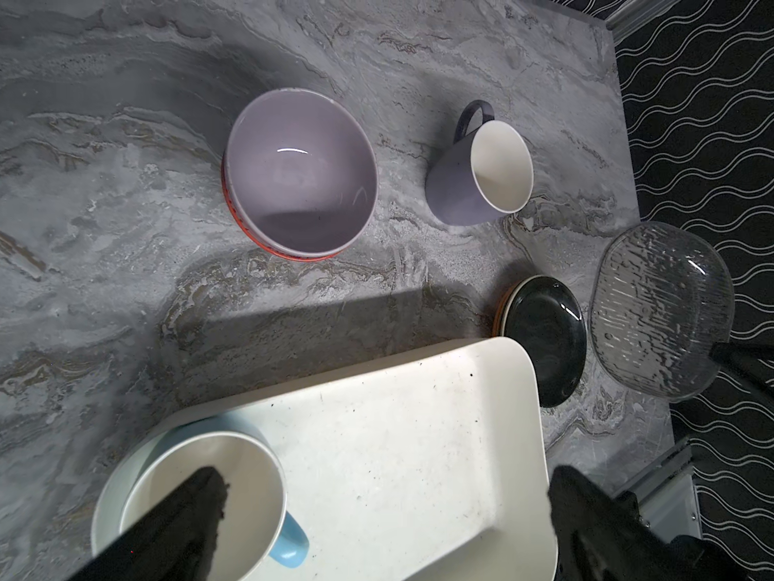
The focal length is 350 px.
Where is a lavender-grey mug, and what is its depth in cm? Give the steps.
Location: (466, 185)
Endpoints: (447, 151), (529, 197)
Apparent span = sqrt((529 - 447)^2 + (197 - 151)^2) = 94 px
Actual span: about 9.8 cm
Distance = focal length * actual span / apparent span = 350 * 9.8 / 94 = 36.5 cm
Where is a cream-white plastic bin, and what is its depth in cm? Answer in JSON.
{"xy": [405, 438], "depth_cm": 36.6}
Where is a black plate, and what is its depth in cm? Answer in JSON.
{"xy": [542, 322], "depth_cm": 46.1}
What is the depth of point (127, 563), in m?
0.067
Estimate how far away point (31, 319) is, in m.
0.240
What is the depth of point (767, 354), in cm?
29.5
